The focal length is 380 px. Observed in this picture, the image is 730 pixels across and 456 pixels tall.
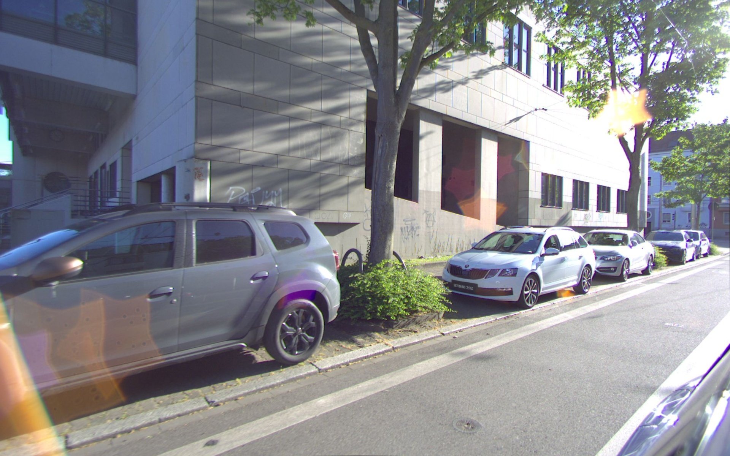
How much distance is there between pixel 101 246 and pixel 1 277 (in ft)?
1.95

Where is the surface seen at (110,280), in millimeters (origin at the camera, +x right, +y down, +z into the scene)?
(-1891, 415, 2861)

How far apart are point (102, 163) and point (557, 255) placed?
23415mm

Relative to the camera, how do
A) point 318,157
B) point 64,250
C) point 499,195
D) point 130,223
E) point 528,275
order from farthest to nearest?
point 499,195 > point 318,157 > point 528,275 > point 130,223 > point 64,250

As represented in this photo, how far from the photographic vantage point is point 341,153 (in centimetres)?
1069

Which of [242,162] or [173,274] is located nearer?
[173,274]

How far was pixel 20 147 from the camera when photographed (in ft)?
82.1

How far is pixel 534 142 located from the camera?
18132 mm

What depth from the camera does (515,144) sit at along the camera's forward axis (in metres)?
18.9

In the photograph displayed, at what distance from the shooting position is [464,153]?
834 inches

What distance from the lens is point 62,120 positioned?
1818cm

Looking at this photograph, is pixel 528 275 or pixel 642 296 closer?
pixel 528 275

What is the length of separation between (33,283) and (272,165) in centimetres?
699

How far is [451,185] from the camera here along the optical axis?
21845 mm

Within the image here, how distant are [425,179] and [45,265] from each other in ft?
38.7

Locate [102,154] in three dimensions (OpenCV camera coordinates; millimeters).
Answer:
(-14576, -3736, 21305)

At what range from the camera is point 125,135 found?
15141mm

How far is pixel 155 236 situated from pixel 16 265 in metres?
0.87

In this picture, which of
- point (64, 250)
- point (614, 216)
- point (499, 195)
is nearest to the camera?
point (64, 250)

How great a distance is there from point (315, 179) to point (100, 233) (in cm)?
738

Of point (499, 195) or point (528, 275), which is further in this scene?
point (499, 195)

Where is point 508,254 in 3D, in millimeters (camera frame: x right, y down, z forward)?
(2836, 574, 7220)

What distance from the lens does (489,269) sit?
6.87 m
